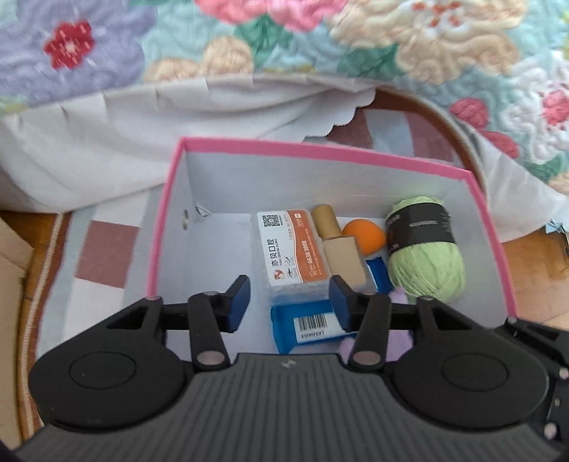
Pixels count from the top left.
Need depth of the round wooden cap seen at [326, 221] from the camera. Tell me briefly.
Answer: 26.6 centimetres or so.
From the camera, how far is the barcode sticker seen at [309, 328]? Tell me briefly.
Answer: Around 21.5 centimetres.
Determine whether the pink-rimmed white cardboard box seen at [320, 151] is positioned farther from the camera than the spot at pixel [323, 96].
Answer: No
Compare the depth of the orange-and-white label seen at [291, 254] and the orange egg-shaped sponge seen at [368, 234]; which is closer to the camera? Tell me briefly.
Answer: The orange-and-white label.
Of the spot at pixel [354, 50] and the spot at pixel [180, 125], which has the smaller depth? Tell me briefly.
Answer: The spot at pixel [354, 50] sits closer.
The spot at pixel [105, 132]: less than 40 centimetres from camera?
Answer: Yes
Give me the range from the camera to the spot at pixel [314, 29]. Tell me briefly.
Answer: Approximately 18.2 centimetres.
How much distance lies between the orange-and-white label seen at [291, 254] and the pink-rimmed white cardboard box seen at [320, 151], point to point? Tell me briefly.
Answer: My estimate is 8.8 centimetres.
